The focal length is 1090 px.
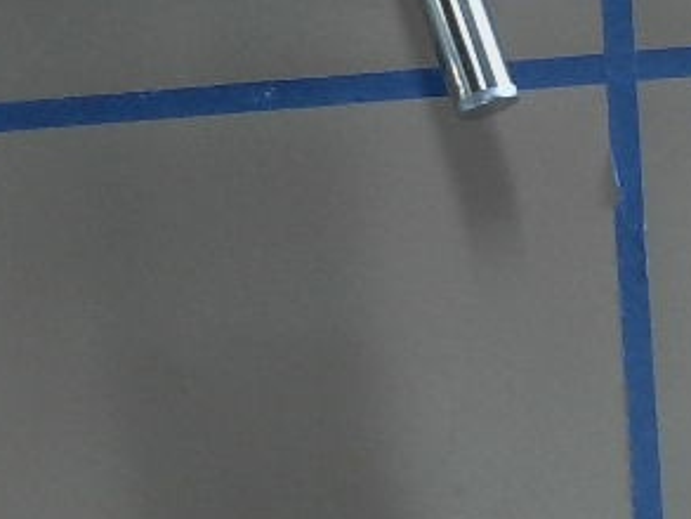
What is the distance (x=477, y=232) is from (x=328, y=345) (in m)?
0.063

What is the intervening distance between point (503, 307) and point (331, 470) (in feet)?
0.263

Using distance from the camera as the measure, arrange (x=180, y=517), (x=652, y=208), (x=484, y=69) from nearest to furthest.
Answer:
(x=484, y=69) < (x=652, y=208) < (x=180, y=517)

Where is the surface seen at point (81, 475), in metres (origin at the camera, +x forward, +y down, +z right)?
(0.383, 0.074, -0.090)

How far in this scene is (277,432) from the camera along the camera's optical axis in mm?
373

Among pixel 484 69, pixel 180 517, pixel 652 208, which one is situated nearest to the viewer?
pixel 484 69

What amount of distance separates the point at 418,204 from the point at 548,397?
7.8 centimetres

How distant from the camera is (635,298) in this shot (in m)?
0.356

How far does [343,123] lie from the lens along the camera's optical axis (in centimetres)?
36.6

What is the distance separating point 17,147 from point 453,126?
149mm

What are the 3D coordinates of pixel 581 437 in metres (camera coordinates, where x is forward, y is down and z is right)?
(0.360, 0.059, 0.079)

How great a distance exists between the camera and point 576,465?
0.361 metres

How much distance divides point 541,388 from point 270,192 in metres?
0.112

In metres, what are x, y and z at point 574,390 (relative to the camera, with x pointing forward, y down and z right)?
(0.360, 0.044, 0.076)

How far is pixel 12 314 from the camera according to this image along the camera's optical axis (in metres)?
0.384

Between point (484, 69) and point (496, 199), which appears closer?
point (484, 69)

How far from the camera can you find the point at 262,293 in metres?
0.372

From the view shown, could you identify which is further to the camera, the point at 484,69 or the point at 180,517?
the point at 180,517

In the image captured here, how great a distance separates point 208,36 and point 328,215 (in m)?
0.073

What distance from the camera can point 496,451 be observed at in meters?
0.364

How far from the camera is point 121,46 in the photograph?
37.5 cm

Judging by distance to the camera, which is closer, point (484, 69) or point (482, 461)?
point (484, 69)

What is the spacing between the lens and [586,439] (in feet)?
1.181
